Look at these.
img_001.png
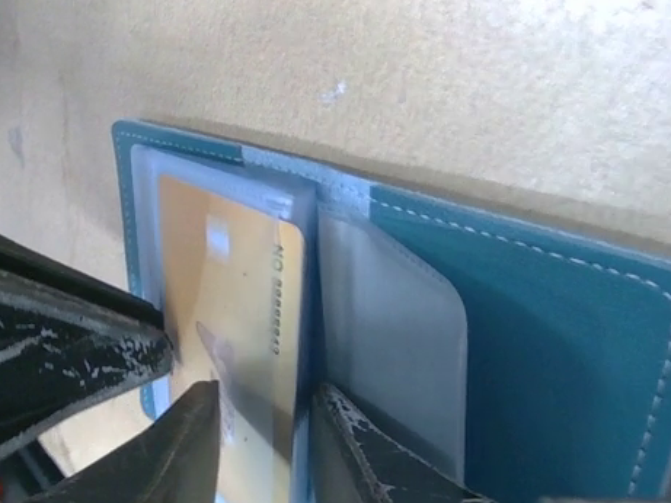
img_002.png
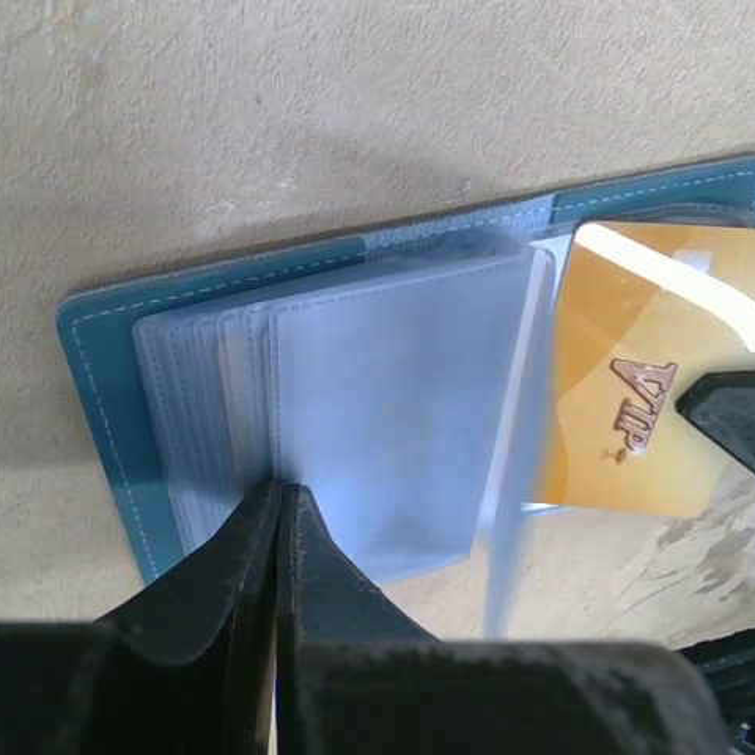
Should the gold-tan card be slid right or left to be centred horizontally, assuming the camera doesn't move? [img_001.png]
right
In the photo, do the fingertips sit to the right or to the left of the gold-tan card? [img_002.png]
left
